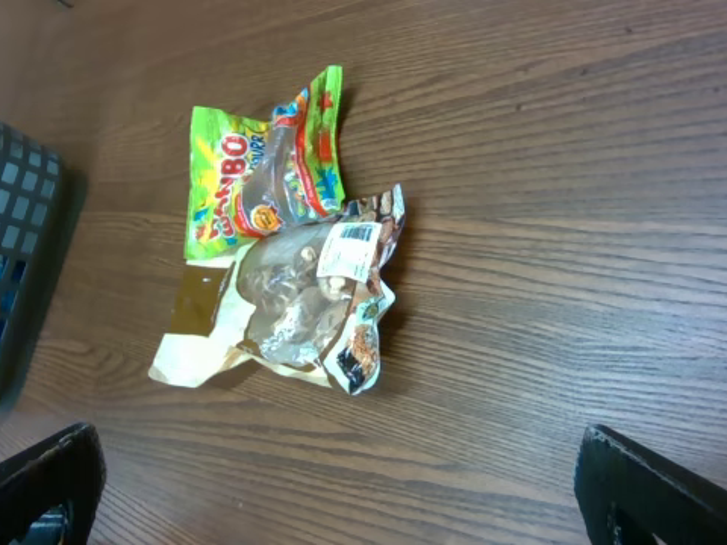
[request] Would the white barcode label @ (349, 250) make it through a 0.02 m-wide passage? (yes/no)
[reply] No
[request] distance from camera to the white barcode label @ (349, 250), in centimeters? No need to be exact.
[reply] 35
